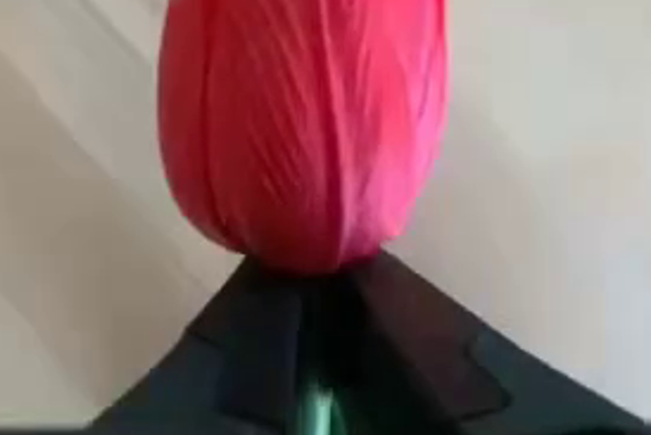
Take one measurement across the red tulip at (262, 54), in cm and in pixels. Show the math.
Real span ≈ 3.7 cm
Opposite edges: (160, 54), (450, 54)
Span in the image = 450 − 160 = 290 px
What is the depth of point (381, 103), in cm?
9.0
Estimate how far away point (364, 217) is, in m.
0.09
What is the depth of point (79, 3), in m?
0.26
